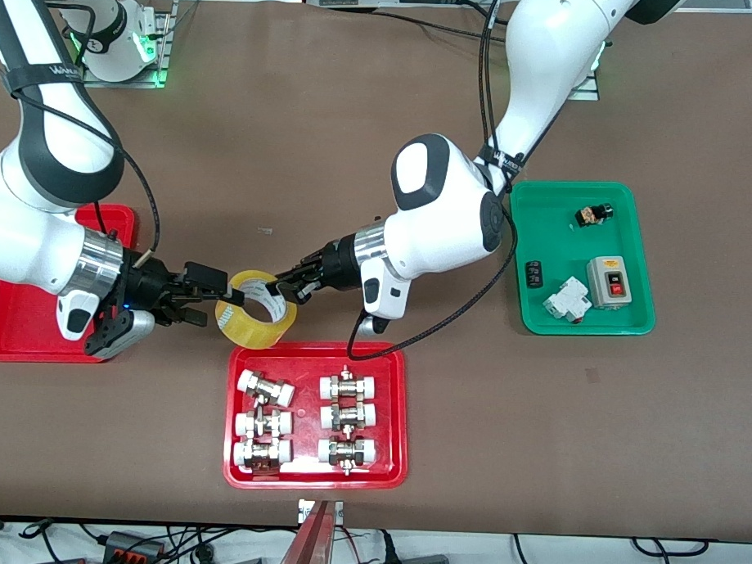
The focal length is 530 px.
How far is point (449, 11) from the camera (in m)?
1.340
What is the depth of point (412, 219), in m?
0.647
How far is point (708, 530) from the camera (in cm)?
95.9
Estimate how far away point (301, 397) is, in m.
1.031
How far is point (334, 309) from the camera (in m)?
1.089
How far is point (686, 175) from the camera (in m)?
1.187
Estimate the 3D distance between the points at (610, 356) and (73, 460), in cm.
105.2
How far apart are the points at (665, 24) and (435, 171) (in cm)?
110.0
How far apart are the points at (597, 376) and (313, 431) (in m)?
0.565
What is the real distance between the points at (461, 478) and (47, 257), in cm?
79.0
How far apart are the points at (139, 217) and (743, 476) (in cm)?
129.0
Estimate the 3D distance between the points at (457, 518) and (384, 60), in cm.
100.4
